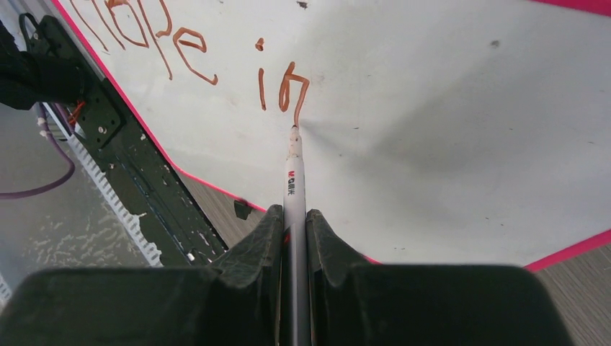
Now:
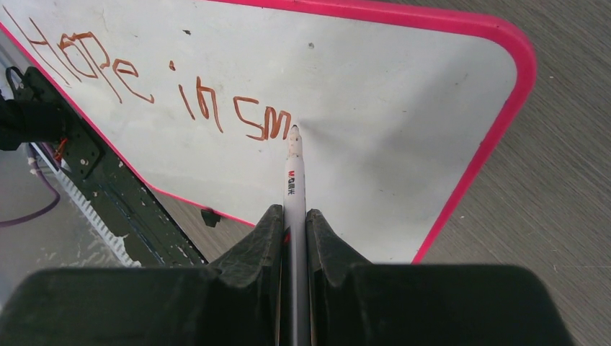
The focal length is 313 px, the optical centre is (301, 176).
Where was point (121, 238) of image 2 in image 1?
[136, 217]
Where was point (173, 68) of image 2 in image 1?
[260, 47]
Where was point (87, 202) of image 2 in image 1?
[101, 173]
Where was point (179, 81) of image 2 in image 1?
[261, 64]
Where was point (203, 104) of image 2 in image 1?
[285, 95]
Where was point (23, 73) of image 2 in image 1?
[38, 21]
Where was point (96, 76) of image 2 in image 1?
[146, 44]
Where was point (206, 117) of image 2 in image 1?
[283, 109]
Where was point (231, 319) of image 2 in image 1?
on the gripper
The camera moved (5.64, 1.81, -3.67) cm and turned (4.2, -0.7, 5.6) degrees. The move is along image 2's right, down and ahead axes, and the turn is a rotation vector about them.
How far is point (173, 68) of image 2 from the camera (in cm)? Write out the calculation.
In image 1: (260, 47)
Lens distortion: small
Without the rotation = (260, 47) rotated by (-4.2, 0.7, -5.6) degrees = (254, 78)
Shift in x = 254 - 173 = 81 px
Pixels from centre = 254 - 301 = -47 px
Depth = (focal length × move right - pixels from centre × move ahead) / shift = (313 × 5.64 - (-47) × (-3.67)) / 81 = (1765.32 - 172.49) / 81 = 1592.83 / 81 = 19.7 cm
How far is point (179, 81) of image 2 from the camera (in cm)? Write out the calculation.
In image 1: (261, 64)
Lens distortion: small
Without the rotation = (261, 64) rotated by (-4.2, 0.7, -5.6) degrees = (256, 93)
Shift in x = 256 - 179 = 77 px
Pixels from centre = 256 - 301 = -45 px
Depth = (focal length × move right - pixels from centre × move ahead) / shift = (313 × 5.64 - (-45) × (-3.67)) / 77 = (1765.32 - 165.15) / 77 = 1600.17 / 77 = 20.8 cm
